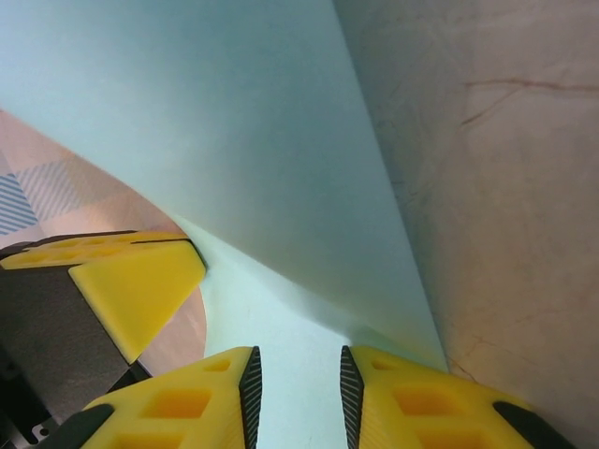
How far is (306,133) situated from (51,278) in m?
0.089

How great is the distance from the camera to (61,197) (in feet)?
1.063

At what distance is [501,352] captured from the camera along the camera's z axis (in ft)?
0.202

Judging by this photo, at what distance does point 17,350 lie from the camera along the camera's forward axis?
111 millimetres

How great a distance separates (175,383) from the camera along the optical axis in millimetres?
70

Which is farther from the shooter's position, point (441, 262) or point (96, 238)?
point (96, 238)

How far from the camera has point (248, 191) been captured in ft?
0.296

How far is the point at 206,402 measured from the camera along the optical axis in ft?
0.224

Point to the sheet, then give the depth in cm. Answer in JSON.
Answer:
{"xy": [234, 140], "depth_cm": 8.4}

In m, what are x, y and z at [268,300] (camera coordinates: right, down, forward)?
(-0.008, 0.023, 0.113)

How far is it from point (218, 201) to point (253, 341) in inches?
2.36

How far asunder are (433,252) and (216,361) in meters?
0.051

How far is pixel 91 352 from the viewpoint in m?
0.113

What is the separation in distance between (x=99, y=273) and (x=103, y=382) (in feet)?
0.117

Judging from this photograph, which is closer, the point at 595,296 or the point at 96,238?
the point at 595,296

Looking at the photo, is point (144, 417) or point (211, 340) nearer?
point (144, 417)

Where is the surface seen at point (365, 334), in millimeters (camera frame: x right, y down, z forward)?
(16, 25, 85)

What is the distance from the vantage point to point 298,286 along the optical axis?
9.6cm
